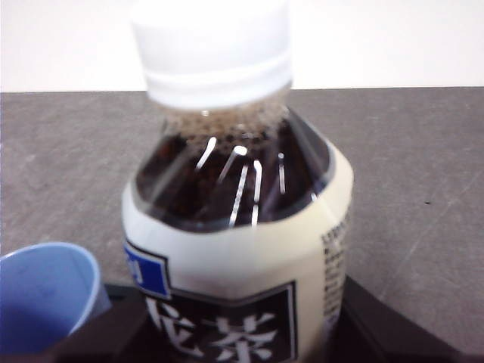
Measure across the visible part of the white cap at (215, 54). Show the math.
Real span ≈ 3.2 cm
Opposite edges: (141, 54), (289, 54)
Span in the image = 289 − 141 = 148 px
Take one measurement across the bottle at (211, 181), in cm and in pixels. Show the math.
Real span ≈ 5.4 cm
Opposite edges: (131, 181), (352, 181)
Span in the image = 352 − 131 = 221 px
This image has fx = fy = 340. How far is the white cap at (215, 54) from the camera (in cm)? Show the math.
Distance = focal length × real span / span in the image = 340 × 3.2 / 148 = 7.4 cm
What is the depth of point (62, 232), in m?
0.35
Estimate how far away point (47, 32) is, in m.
0.59
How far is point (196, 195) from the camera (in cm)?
6.9
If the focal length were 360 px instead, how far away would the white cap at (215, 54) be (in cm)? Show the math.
Distance = focal length × real span / span in the image = 360 × 3.2 / 148 = 7.8 cm
